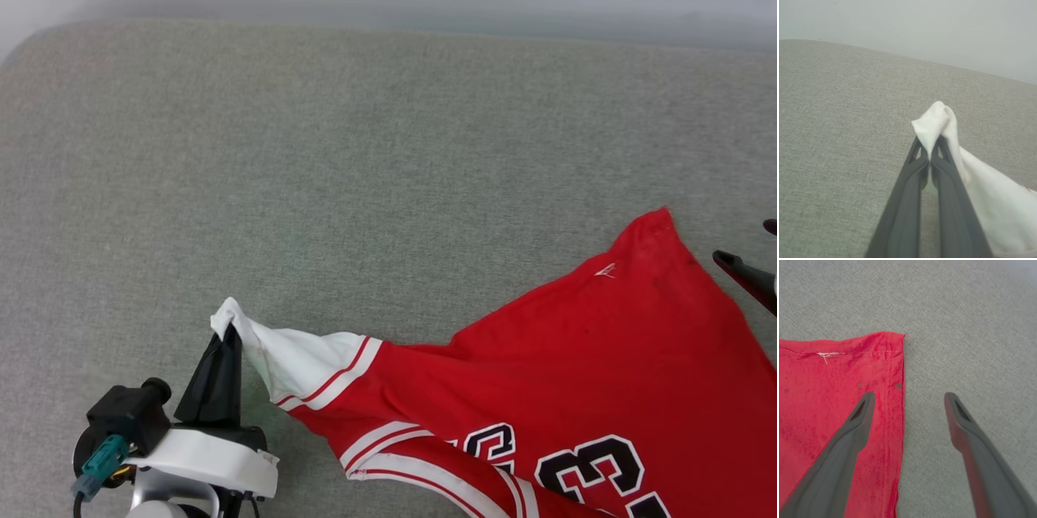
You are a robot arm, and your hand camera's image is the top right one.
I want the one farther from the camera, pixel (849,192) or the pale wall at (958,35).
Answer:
pale wall at (958,35)
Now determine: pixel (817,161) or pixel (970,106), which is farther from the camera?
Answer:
pixel (970,106)
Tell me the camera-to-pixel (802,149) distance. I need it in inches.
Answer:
7.4
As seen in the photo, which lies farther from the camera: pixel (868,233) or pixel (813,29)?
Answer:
pixel (813,29)
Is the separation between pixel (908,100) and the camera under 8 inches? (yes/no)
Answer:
No
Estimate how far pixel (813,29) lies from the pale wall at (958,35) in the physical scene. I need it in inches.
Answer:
17.5
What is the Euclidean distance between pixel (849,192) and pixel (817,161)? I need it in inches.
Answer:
1.8
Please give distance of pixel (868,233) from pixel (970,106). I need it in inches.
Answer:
8.2
